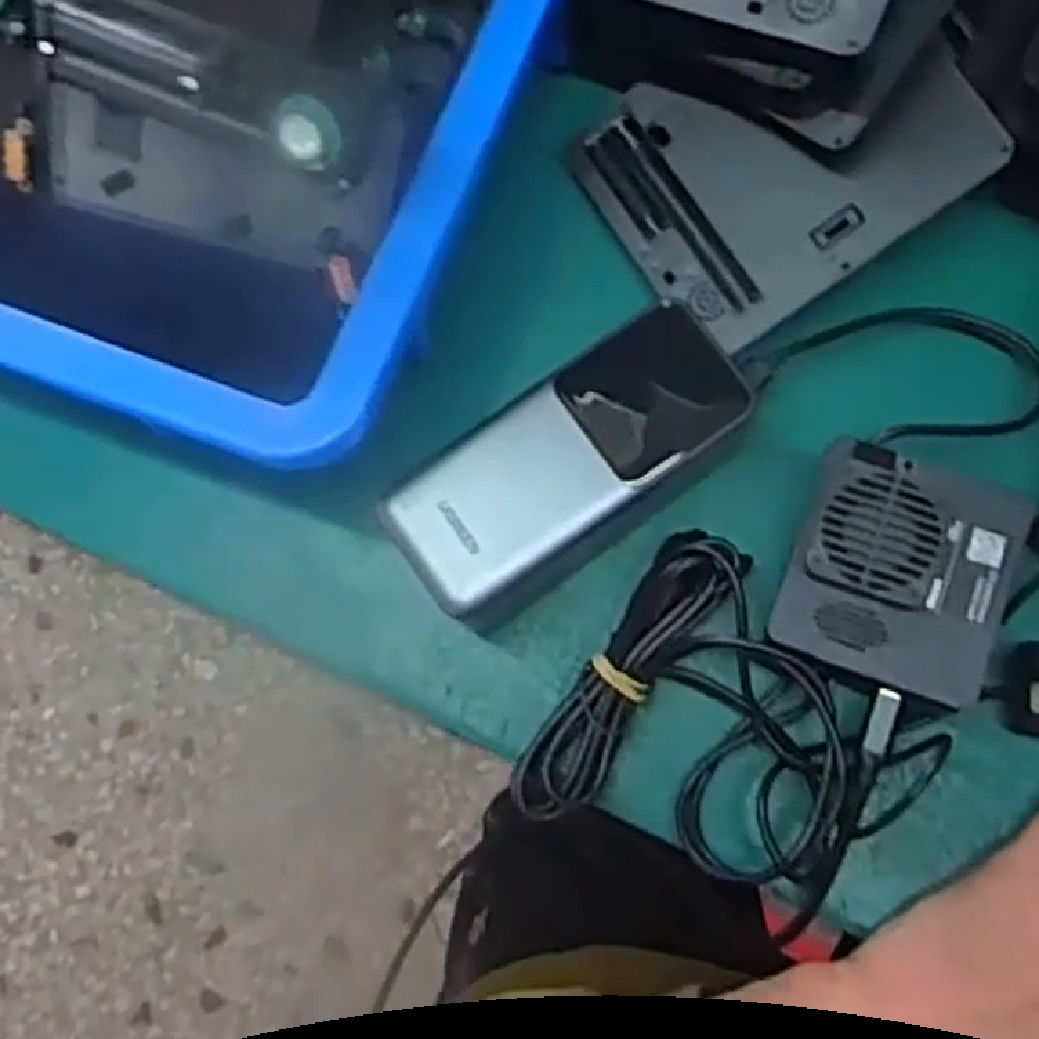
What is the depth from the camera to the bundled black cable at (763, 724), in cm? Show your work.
Edge pixels: (626, 605), (917, 800)
True size across the line of sight: about 12.2 cm
Size in pixels = sqrt((917 - 626)^2 + (800 - 605)^2) = 350 px
Focal length: about 1100 px
Distance from the camera = focal length * true size / size in pixels = 1100 * 12.2 / 350 = 38.3 cm
